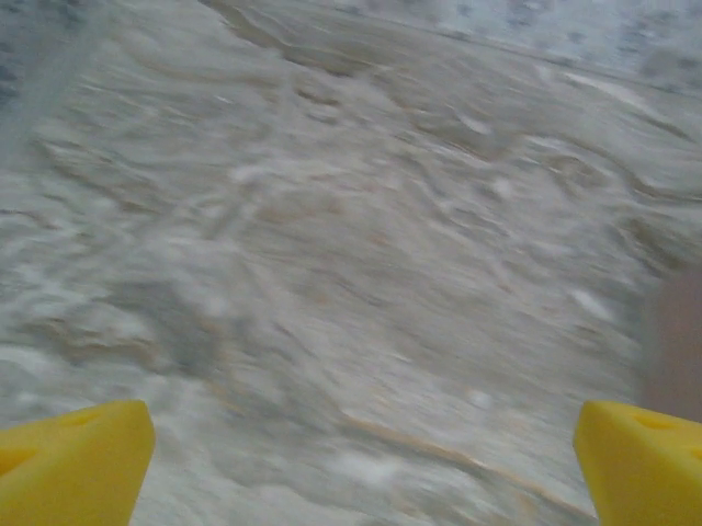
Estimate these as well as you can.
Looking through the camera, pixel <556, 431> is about 10 inches away.
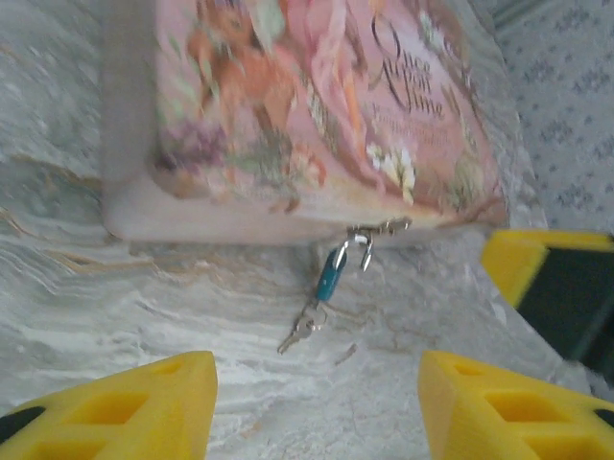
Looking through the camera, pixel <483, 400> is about 3 inches away.
